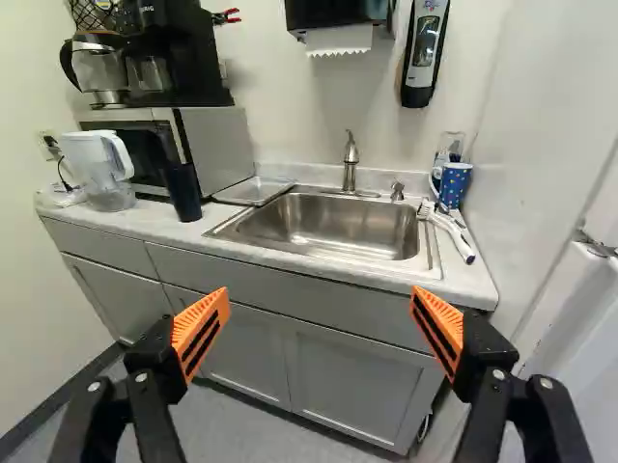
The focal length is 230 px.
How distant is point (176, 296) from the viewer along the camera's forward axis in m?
0.77

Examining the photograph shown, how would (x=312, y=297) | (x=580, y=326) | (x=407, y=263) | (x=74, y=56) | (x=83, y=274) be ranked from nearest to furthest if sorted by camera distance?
(x=580, y=326), (x=407, y=263), (x=312, y=297), (x=74, y=56), (x=83, y=274)

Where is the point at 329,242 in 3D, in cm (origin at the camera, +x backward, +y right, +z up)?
(-93.8, 4.5, -0.7)

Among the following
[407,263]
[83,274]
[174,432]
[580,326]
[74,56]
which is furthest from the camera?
[83,274]

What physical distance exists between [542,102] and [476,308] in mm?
379

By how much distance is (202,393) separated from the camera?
38.97 inches

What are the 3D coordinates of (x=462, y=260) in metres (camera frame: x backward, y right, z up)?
(-0.518, 0.324, -0.045)

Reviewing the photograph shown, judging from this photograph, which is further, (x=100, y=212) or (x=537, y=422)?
(x=100, y=212)

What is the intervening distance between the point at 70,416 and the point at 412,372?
0.65 m

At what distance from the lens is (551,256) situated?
296 mm

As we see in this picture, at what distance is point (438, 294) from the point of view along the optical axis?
0.45m

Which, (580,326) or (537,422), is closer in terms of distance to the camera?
(537,422)

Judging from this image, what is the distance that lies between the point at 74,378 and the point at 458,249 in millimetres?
1667

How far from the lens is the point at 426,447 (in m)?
0.67

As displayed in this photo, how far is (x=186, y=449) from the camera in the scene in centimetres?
81.8

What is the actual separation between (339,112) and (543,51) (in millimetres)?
616

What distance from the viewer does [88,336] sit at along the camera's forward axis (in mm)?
1074

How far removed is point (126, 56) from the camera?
73.8 centimetres

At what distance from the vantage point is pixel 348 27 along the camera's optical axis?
61.7cm

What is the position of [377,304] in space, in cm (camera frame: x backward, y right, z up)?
(-51.4, 13.1, -14.2)

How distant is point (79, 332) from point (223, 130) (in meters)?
1.14

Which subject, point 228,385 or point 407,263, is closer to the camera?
point 407,263

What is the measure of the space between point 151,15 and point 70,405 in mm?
944
